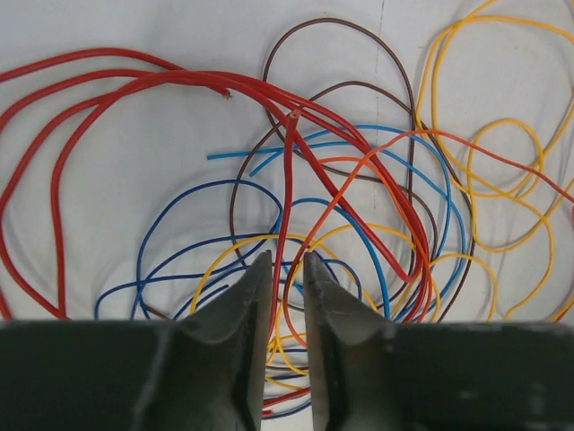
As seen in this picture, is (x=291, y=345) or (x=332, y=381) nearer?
(x=332, y=381)

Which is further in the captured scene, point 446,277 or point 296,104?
point 446,277

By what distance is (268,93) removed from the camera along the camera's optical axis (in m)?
0.156

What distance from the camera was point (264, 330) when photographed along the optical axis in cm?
8.9

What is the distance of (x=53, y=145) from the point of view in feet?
0.512

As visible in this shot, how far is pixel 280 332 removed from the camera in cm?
19.9

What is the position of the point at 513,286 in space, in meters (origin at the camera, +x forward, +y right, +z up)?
(0.228, 0.147, -0.045)

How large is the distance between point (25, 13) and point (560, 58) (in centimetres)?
26.7

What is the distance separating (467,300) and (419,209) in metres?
0.074

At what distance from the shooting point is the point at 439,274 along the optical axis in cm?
21.4

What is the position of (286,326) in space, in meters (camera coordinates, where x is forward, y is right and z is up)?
(0.199, -0.002, -0.061)

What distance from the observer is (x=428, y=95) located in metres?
0.186

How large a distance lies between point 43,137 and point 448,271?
226mm

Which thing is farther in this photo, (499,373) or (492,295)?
(492,295)

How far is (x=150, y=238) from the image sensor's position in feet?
0.571

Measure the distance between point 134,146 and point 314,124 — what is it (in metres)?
0.087

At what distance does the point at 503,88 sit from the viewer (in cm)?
19.3
